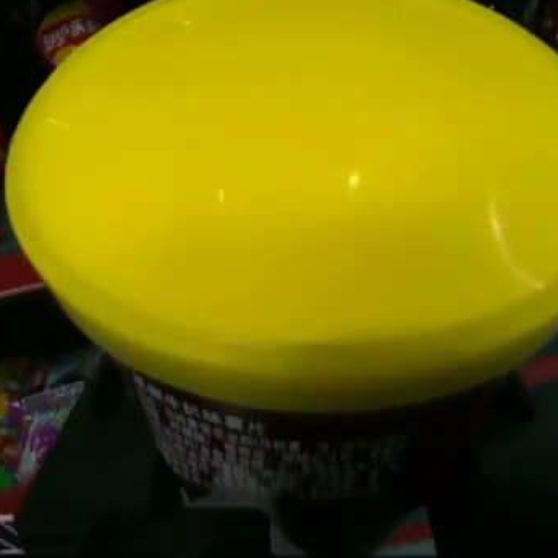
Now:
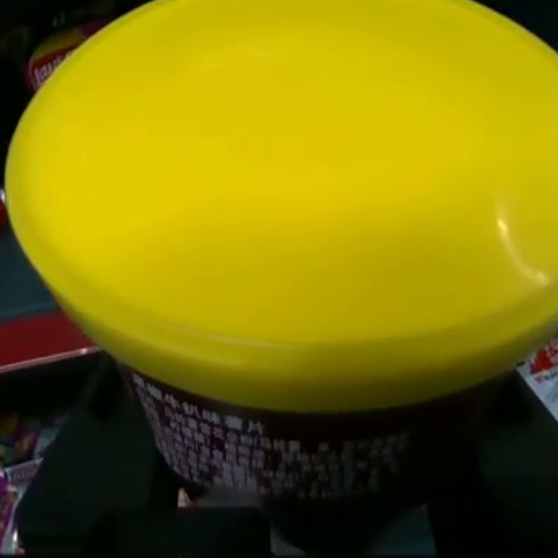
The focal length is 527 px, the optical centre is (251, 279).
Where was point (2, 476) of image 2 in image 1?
[18, 406]
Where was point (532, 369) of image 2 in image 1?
hidden
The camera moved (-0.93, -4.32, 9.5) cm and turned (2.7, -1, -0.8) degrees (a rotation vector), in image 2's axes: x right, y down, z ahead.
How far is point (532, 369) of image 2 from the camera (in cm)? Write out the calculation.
In image 1: hidden, so can't triangulate
Depth: about 72.0 cm
